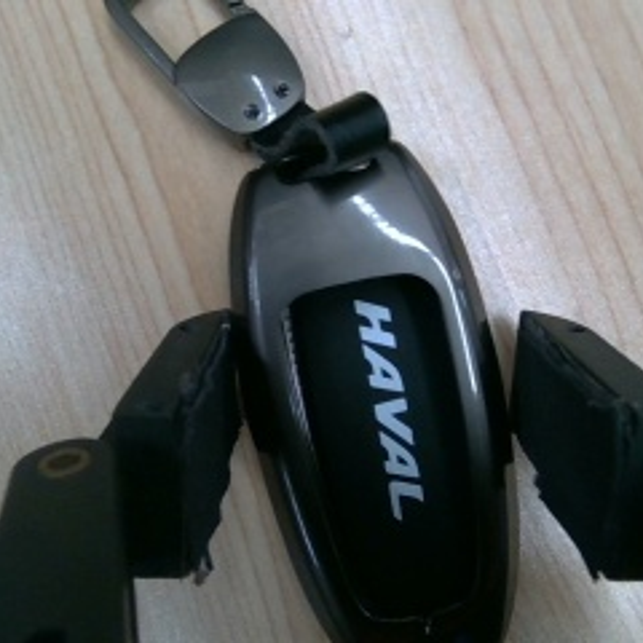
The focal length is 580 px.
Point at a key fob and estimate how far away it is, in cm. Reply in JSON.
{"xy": [368, 365], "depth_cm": 9.6}
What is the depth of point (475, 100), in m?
0.113
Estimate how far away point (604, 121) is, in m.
0.113
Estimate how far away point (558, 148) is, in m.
0.112
